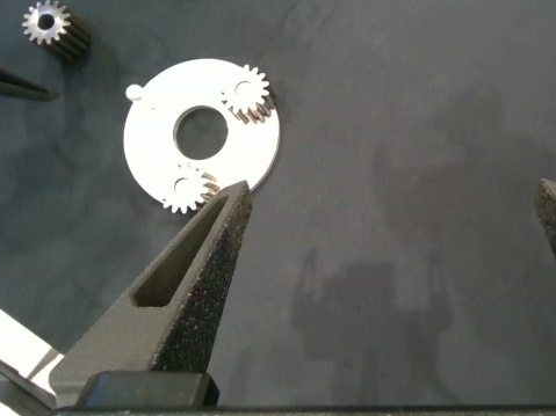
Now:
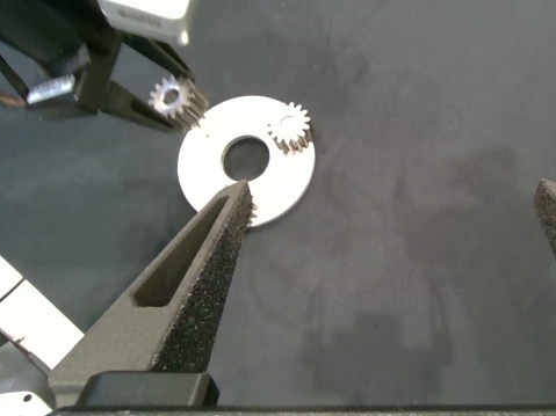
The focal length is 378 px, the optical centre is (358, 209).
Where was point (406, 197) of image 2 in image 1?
[384, 166]
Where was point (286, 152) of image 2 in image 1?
[245, 123]
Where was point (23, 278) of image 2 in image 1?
out of view
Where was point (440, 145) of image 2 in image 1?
[419, 105]
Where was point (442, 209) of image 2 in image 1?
[424, 177]
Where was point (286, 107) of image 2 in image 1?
[240, 70]
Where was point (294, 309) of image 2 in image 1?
[269, 297]
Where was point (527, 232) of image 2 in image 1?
[516, 197]
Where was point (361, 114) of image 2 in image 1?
[328, 73]
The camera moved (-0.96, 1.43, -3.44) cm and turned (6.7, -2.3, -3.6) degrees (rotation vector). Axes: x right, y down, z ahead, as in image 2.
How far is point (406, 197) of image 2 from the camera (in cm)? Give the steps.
In image 1: (384, 166)
Lens distortion: small
Corrected for the turn = (384, 166) rotated by (-6.7, 2.3, 3.6) degrees = (400, 212)
Shift in y = 212 - 197 = 15 px
Pixels from centre = 212 - 209 = 3 px
Depth = (focal length * move down - pixels from centre * move ahead) / shift = (378 * 1.43 - 3 * (-3.44)) / 15 = (540.54 - (-10.32)) / 15 = 550.86 / 15 = 36.7 cm
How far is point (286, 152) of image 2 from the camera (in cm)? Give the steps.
In image 1: (245, 123)
Lens distortion: small
Corrected for the turn = (245, 123) rotated by (-6.7, 2.3, 3.6) degrees = (268, 163)
Shift in x = 268 - 286 = -18 px
Pixels from centre = 268 - 358 = -90 px
Depth = (focal length * move right - pixels from centre * move ahead) / shift = (378 * (-0.96) - (-90) * (-3.44)) / (-18) = (-362.88 - 309.6) / (-18) = -672.48 / (-18) = 37.4 cm
